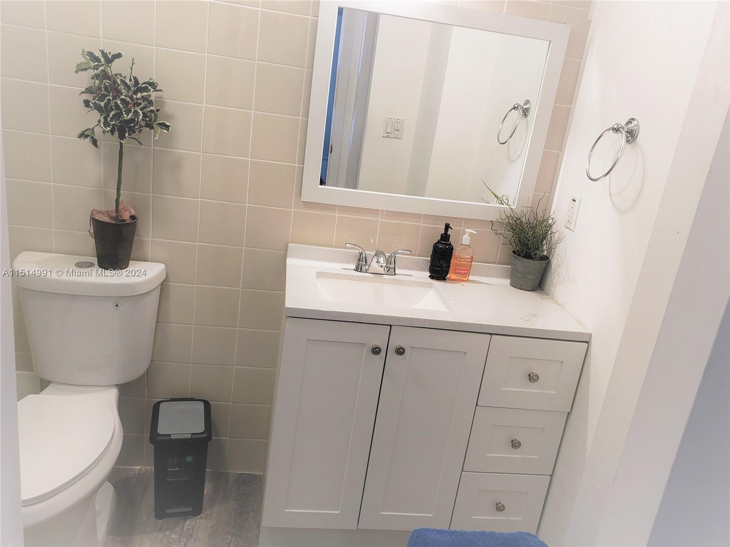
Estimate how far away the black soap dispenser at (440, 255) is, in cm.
191.1
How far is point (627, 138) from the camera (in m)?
1.53
